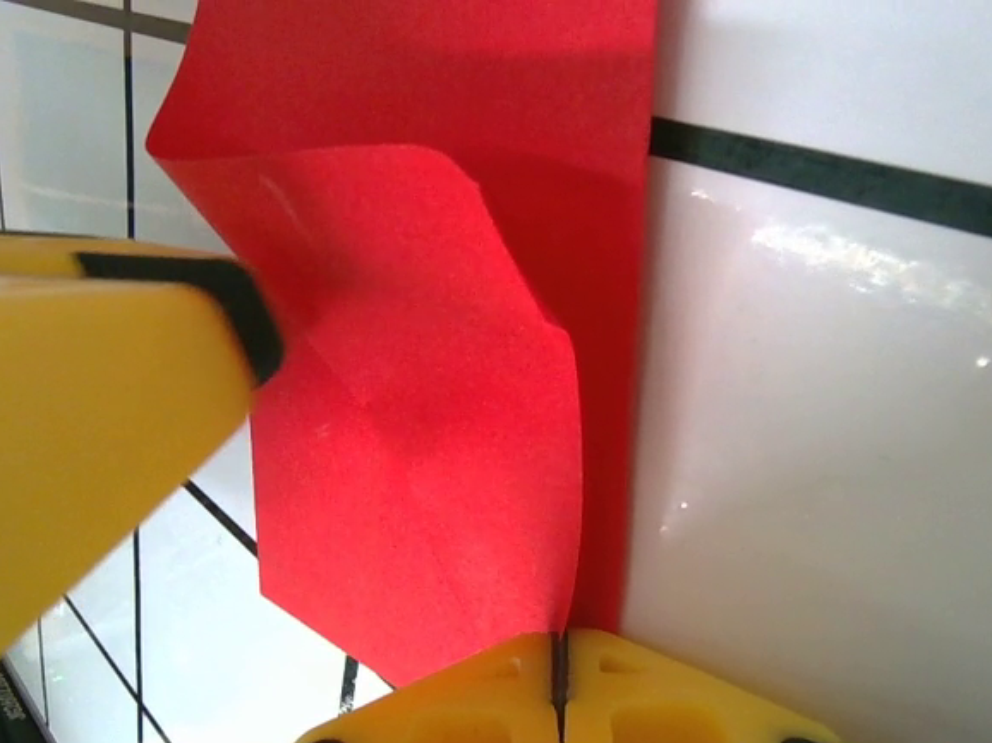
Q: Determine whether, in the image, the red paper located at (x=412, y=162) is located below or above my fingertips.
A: Above
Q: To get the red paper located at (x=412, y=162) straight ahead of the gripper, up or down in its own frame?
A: Up
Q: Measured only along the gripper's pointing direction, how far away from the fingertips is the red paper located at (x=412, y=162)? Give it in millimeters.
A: About 20 millimeters
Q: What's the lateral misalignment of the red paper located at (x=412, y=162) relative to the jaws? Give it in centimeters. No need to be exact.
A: 2 centimeters left
